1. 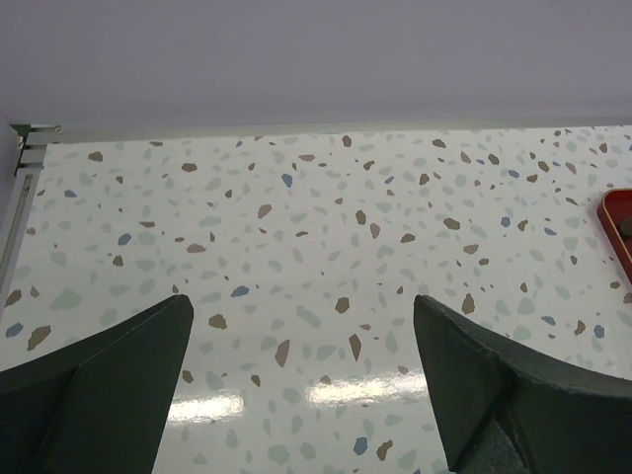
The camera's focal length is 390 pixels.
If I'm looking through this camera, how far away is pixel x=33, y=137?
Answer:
49.8 centimeters from the camera.
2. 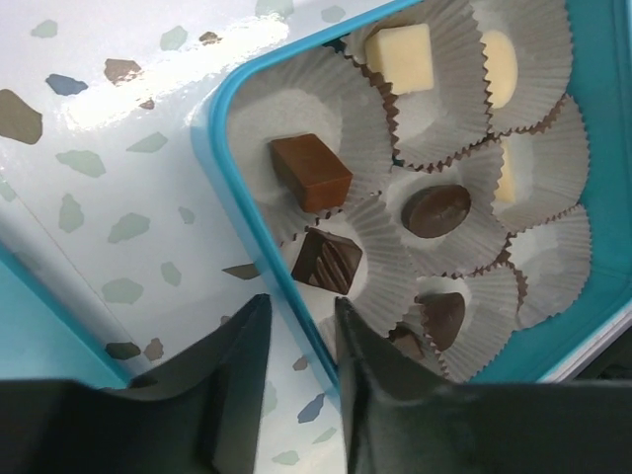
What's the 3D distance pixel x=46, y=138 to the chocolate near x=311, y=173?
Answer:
My estimate is 9.6 centimeters.
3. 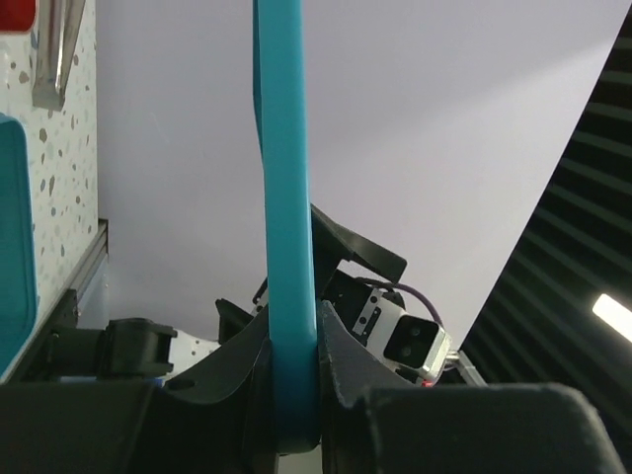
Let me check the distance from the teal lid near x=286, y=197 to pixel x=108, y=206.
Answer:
~73.5 centimeters
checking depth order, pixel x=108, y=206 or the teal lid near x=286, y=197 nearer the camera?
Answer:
The closer one is the teal lid near x=286, y=197.
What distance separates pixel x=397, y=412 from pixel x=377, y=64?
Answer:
I get 74.2 centimeters.
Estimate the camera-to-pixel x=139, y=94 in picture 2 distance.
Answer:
Approximately 14.6 centimeters.
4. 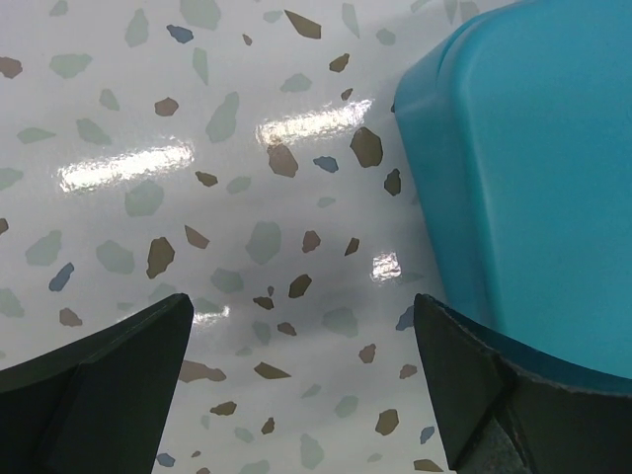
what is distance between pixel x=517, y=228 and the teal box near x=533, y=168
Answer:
approx 1.9 centimeters
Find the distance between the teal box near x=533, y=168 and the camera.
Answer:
It's 12.0 centimeters away.
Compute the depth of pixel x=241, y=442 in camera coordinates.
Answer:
The camera is 20.1 centimeters from pixel x=241, y=442.
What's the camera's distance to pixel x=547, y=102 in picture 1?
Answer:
Approximately 57.1 centimeters.
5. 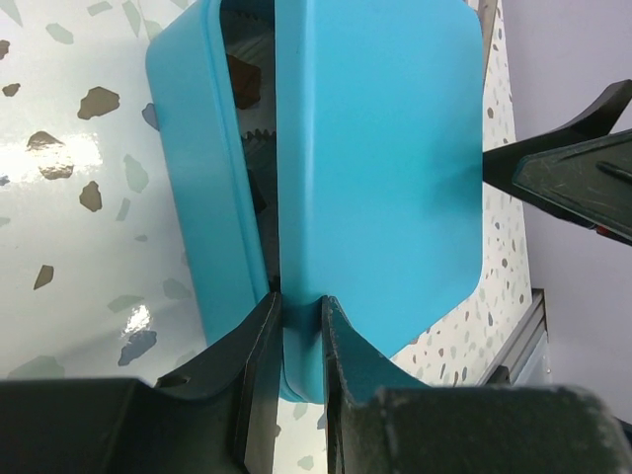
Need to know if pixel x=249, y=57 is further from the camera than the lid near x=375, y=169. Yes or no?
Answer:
Yes
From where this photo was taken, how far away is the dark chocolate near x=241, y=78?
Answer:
Looks like 20.0 centimeters.
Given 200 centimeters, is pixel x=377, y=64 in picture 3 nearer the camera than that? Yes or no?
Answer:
Yes
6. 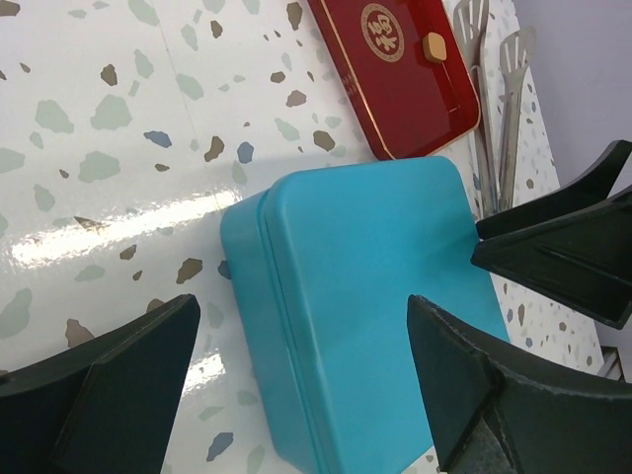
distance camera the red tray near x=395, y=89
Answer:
Estimated at 36.1 centimeters.
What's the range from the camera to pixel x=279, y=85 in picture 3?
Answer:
Roughly 10.4 centimeters.
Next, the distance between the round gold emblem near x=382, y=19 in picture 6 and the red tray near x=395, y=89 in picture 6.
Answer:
Somewhere around 6.8 centimeters.
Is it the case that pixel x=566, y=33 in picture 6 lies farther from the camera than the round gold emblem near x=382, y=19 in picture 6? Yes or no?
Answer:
Yes
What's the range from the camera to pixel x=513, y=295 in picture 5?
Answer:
About 54.3 centimeters from the camera.
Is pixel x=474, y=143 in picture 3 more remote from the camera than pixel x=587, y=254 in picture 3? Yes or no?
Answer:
No
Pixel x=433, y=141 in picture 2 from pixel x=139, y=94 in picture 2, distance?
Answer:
Roughly 13.3 centimeters in a straight line.
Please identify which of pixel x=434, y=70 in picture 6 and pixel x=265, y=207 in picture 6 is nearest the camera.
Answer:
Looks like pixel x=265, y=207 in picture 6.
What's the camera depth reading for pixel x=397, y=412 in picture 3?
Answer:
Estimated at 3.1 centimeters.
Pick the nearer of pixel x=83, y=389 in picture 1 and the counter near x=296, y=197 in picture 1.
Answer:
I'd say pixel x=83, y=389 in picture 1.
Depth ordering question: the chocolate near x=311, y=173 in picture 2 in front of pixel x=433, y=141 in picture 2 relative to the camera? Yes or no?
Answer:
Yes
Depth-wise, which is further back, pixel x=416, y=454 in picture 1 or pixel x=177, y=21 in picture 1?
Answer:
Pixel x=177, y=21 in picture 1.
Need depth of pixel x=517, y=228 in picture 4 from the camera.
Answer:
Approximately 12.4 centimeters.
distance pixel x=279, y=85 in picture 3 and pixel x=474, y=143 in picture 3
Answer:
About 77.5 centimeters apart.
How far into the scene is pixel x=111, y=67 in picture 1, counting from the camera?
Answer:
Its depth is about 44.9 centimeters.
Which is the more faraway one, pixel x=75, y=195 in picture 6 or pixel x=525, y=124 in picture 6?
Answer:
That's pixel x=525, y=124 in picture 6.
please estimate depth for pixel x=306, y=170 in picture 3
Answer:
Its depth is about 10.5 centimeters.
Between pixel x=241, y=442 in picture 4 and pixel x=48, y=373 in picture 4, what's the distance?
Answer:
Roughly 15.0 centimeters in a straight line.
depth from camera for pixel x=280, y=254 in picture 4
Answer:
18.6 centimeters or so.
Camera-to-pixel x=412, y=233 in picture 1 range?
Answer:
45.9 centimeters or so.
